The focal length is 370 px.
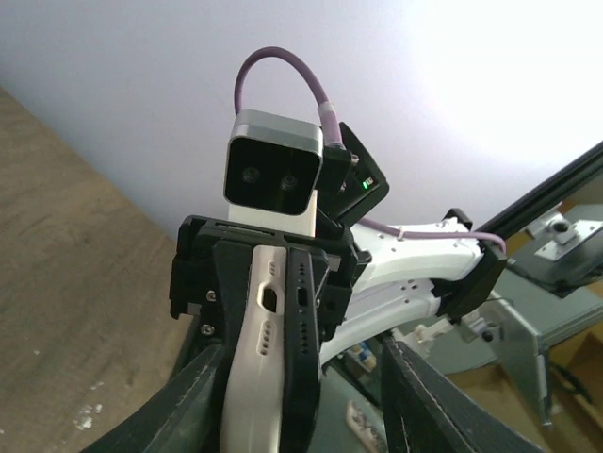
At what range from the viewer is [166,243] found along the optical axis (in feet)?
2.21

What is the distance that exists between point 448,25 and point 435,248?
44.6 centimetres

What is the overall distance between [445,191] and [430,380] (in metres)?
0.73

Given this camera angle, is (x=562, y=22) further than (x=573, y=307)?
No

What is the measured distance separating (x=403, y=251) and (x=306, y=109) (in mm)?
387

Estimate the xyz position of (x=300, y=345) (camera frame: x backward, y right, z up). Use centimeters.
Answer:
(-8.7, -0.1, -2.7)

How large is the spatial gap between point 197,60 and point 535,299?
3.28 metres

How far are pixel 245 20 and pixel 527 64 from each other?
50.4 cm

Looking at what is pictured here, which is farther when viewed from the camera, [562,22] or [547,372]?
[547,372]

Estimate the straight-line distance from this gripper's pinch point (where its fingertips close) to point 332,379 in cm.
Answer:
80.6

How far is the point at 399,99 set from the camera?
67.5 centimetres

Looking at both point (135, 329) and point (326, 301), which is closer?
point (326, 301)

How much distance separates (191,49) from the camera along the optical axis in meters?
0.63

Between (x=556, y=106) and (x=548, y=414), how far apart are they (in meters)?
0.57

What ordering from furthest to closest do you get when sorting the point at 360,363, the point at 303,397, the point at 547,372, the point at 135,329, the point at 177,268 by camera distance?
the point at 360,363
the point at 547,372
the point at 135,329
the point at 177,268
the point at 303,397

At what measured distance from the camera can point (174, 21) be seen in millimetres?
615

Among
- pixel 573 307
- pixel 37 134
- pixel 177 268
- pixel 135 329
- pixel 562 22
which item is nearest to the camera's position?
pixel 177 268

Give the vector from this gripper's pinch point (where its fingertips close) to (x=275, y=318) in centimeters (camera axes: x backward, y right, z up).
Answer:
(-0.3, -0.8, 1.1)

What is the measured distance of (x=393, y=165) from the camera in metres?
0.72

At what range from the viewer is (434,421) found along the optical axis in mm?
58

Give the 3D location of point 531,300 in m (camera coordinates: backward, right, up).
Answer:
(-3.016, 1.868, -0.583)

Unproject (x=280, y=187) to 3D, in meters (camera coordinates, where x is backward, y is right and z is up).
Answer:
(-0.182, -0.012, 0.021)

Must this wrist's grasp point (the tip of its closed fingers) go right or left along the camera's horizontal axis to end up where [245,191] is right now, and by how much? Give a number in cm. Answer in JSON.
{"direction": "left", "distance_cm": 3.0}

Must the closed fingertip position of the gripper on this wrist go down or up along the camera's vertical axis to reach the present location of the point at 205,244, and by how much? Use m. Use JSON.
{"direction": "up", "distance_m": 0.027}

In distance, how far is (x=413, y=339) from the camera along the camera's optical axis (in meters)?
1.46

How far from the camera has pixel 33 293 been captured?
1.323 feet

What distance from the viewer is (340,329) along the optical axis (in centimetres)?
47.0
